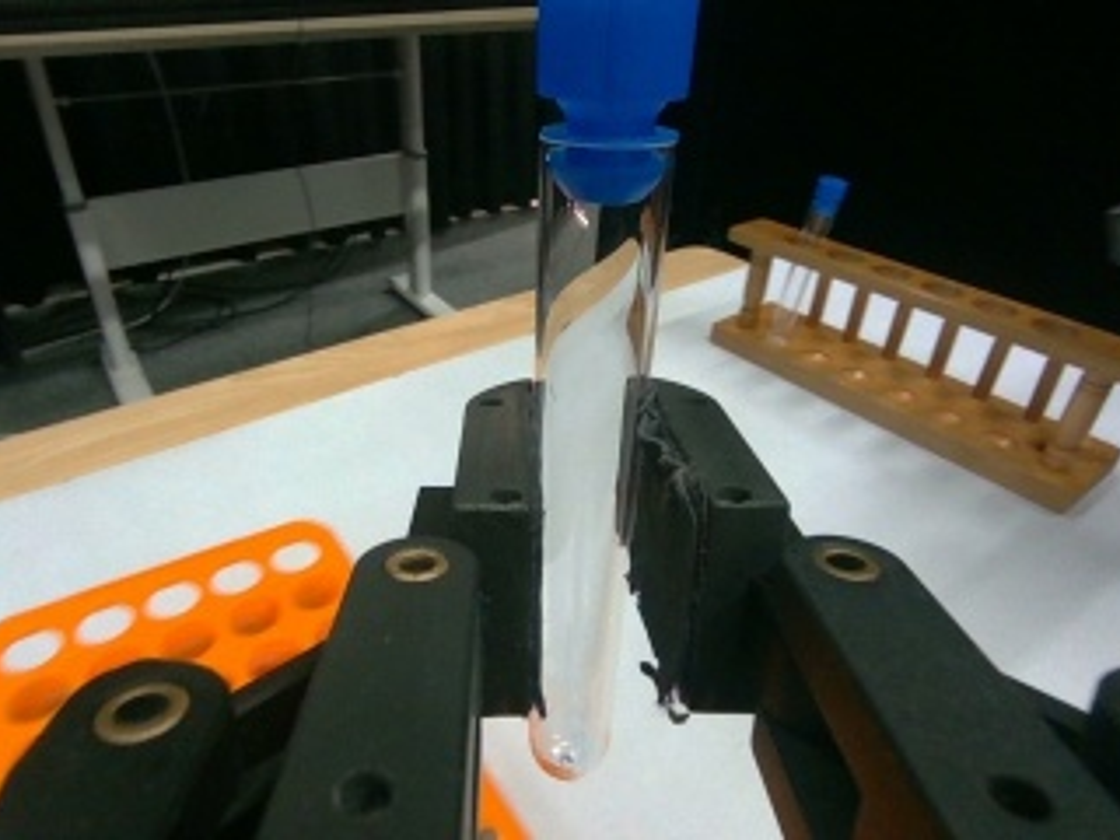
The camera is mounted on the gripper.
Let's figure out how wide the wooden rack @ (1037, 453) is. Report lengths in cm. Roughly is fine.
9 cm.
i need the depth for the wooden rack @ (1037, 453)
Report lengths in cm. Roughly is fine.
41 cm.
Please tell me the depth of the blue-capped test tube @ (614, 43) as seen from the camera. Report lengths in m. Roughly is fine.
0.06 m.
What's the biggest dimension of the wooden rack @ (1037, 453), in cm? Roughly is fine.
22 cm.
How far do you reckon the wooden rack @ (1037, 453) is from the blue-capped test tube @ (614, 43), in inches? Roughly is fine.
18 in.
